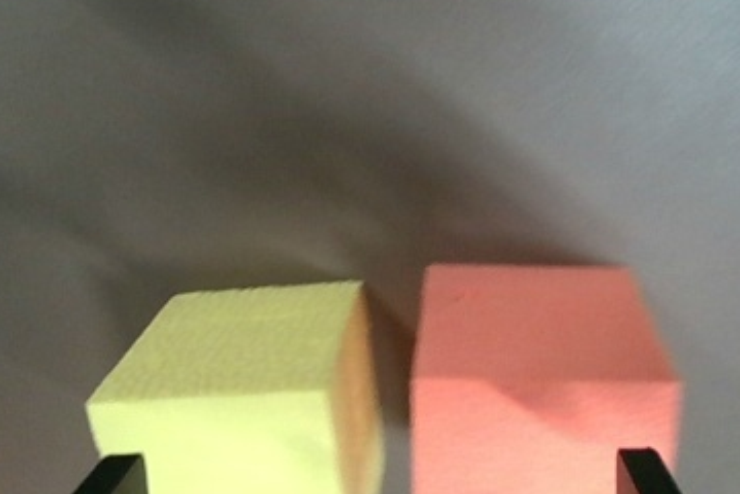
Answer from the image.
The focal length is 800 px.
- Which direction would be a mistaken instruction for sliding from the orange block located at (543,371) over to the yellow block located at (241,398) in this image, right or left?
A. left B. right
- B
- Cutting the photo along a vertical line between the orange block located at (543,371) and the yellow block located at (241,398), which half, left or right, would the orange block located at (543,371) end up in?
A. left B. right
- B
